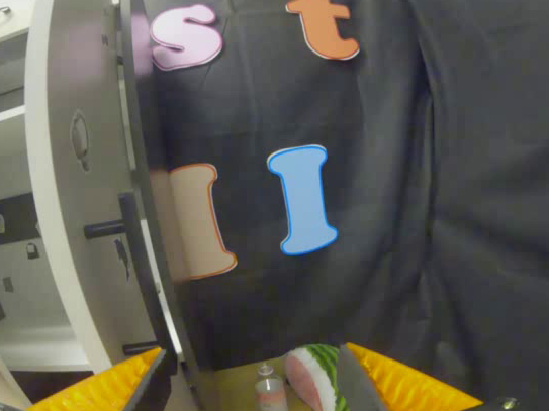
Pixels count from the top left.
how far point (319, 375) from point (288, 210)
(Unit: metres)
about 0.373 m
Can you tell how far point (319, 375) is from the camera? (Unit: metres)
about 0.479 m
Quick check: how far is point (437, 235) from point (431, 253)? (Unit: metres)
about 0.061 m
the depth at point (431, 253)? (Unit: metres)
about 0.758 m
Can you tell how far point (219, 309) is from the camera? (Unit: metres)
about 0.661 m
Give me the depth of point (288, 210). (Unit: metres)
about 0.675 m
